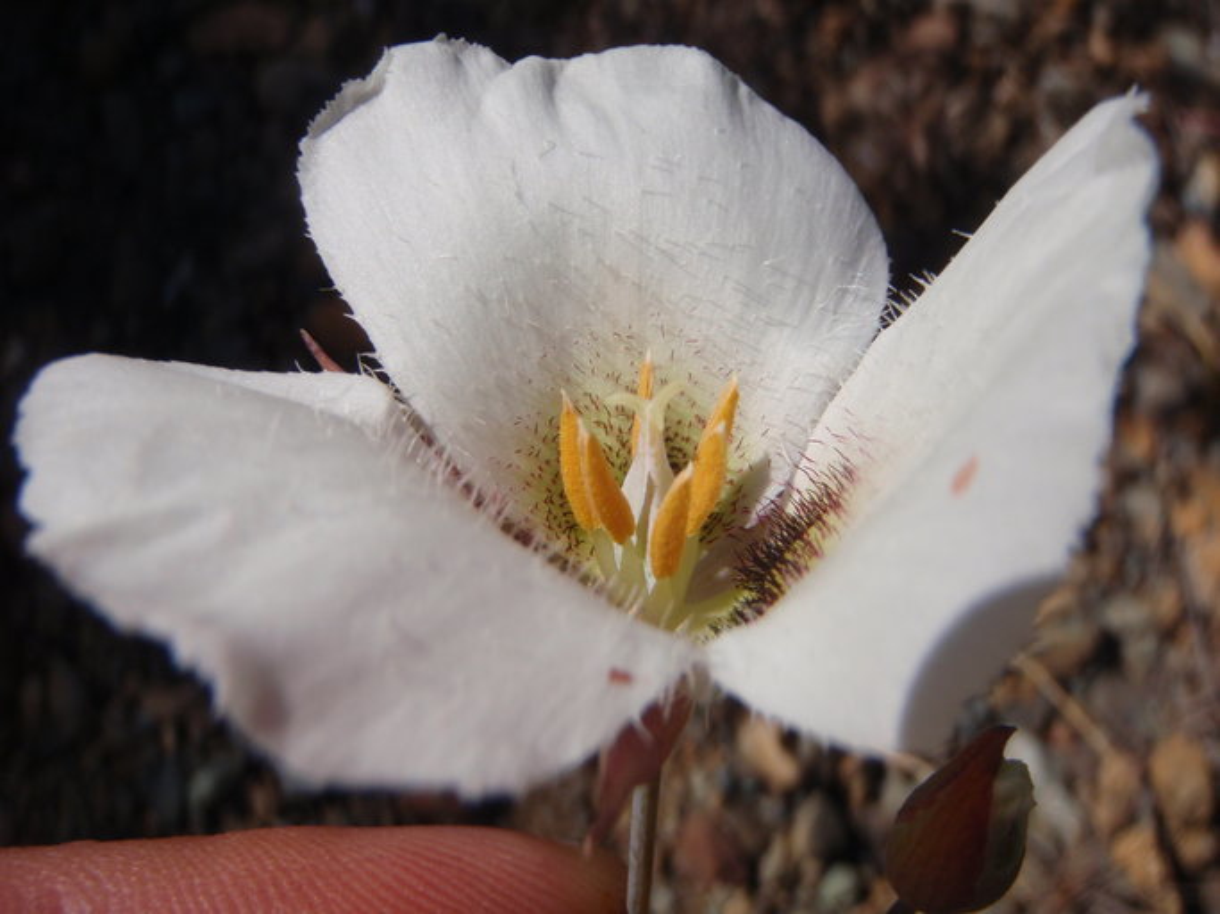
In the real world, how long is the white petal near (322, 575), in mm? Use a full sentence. The span of the white petal near (322, 575) along its longest direction is 27 millimeters.
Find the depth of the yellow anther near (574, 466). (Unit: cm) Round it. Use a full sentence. From where the picture was taken, the yellow anther near (574, 466) is about 9 centimeters away.
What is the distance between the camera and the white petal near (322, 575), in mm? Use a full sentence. In camera coordinates, the white petal near (322, 575) has a depth of 73 millimeters.
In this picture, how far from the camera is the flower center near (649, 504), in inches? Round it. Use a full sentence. The depth of the flower center near (649, 504) is 4 inches.
